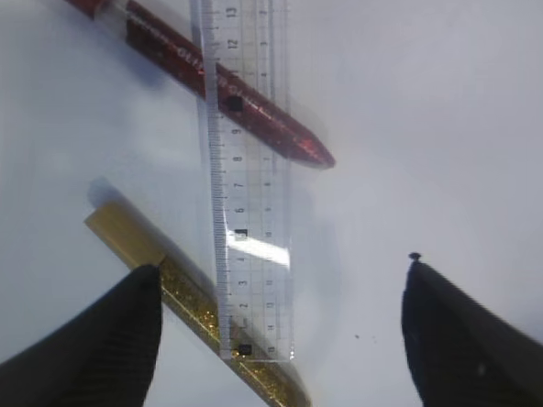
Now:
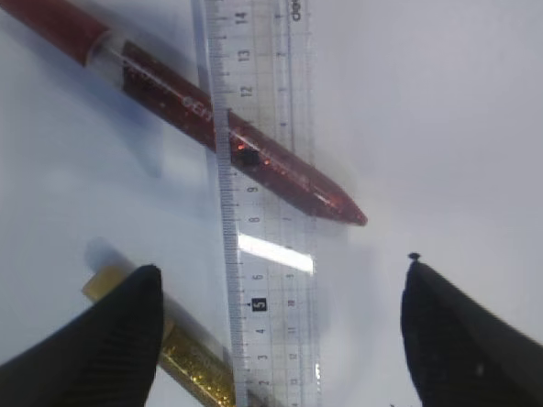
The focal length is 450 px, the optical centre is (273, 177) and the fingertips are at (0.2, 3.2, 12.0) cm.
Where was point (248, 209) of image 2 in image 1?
[232, 149]
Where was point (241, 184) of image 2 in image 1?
[227, 126]
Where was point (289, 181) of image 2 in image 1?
[268, 126]
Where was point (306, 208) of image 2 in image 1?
[283, 151]
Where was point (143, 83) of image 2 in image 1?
[144, 35]
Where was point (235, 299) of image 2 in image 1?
[219, 229]
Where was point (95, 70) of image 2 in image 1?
[103, 23]
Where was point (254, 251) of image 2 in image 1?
[237, 187]
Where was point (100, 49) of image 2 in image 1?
[107, 5]
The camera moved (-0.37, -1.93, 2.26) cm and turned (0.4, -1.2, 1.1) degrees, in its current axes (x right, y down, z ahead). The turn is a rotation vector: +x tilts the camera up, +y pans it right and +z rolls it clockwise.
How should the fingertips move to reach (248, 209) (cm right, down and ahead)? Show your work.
Match in image 1: (232, 149)
Lens distortion: small
Without the rotation = (232, 149) rotated by (-0.4, 1.2, -1.1) degrees = (241, 153)
Shift in y = 153 - 209 = -56 px
Pixels from centre = 153 - 177 = -24 px
Depth = (focal length * move down - pixels from centre * move ahead) / shift = (450 * (-1.93) - (-24) * 2.26) / (-56) = (-868.5 - (-54.24)) / (-56) = -814.26 / (-56) = 14.5 cm
Right of the camera = (x - centre x) * depth / focal length = (248 - 273) * 14.5 / 450 = -0.8 cm
Down from the camera = (y - centre y) * depth / focal length = (209 - 177) * 14.5 / 450 = 1.0 cm
From the fingertips = (right, down, depth) - fingertips = (-0.8, 1.0, 14.5) - (0.2, 3.2, 12.0) = (-1.0, -2.2, 2.5) cm
Would closing now pinch that exact spot? no
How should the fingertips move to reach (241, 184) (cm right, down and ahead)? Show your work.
Match in image 1: (227, 126)
Lens distortion: small
Without the rotation = (227, 126) rotated by (-0.4, 1.2, -1.1) degrees = (236, 130)
Shift in y = 130 - 184 = -54 px
Pixels from centre = 130 - 177 = -47 px
Depth = (focal length * move down - pixels from centre * move ahead) / shift = (450 * (-1.93) - (-47) * 2.26) / (-54) = (-868.5 - (-106.22)) / (-54) = -762.28 / (-54) = 14.1 cm
Right of the camera = (x - centre x) * depth / focal length = (241 - 273) * 14.1 / 450 = -1.0 cm
Down from the camera = (y - centre y) * depth / focal length = (184 - 177) * 14.1 / 450 = 0.2 cm
From the fingertips = (right, down, depth) - fingertips = (-1.0, 0.2, 14.1) - (0.2, 3.2, 12.0) = (-1.2, -3.0, 2.1) cm
Would closing now pinch that exact spot? no
